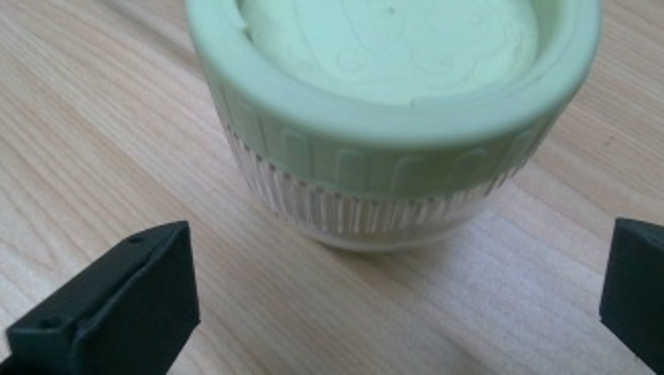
farther from lens, the surface at (577, 100) or the surface at (579, 335):
surface at (577, 100)
proximity winner the surface at (413, 286) vs the surface at (561, 1):
surface at (561, 1)
the surface at (608, 232) z-depth (millimetres):
138
estimated depth of the surface at (642, 155) (millimetres):
153
lens-to-surface at (541, 17) distance (millimetres):
89
